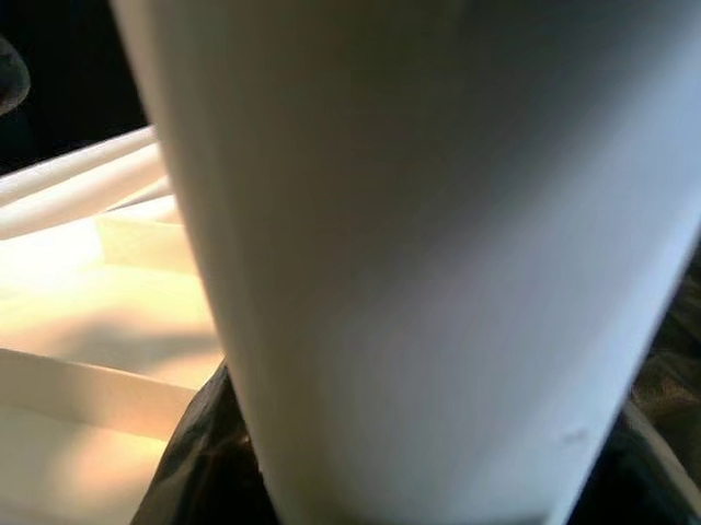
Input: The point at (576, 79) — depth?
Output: roughly 0.042 meters
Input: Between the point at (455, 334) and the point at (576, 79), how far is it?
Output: roughly 0.029 meters
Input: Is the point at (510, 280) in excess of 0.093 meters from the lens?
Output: no
